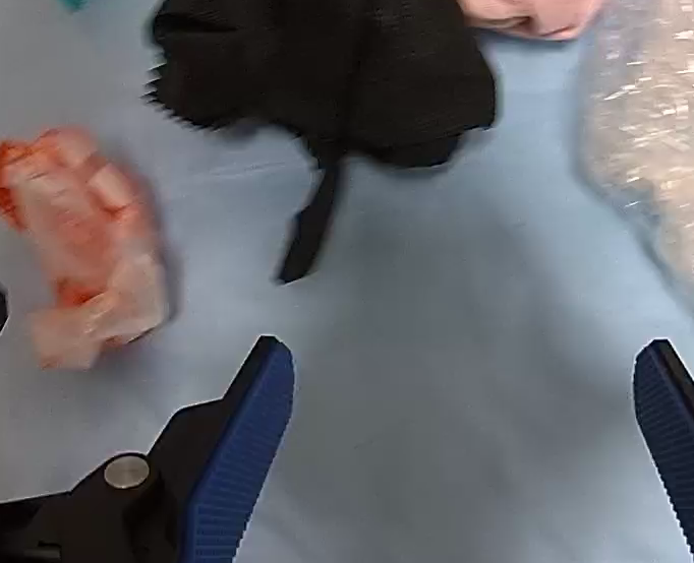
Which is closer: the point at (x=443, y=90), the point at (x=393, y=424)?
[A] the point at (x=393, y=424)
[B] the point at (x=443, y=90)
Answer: B
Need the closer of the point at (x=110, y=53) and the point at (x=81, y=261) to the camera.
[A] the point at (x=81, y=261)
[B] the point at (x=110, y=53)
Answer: A
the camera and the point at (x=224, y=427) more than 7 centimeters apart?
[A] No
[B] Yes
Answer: B
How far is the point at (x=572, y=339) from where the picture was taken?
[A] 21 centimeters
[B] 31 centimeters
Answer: A
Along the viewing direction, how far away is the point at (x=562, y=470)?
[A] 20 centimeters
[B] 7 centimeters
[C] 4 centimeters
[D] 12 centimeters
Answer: A
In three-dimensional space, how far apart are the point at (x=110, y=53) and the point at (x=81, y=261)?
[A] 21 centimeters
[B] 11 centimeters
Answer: B
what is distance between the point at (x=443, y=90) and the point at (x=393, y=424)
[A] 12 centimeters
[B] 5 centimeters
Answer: A
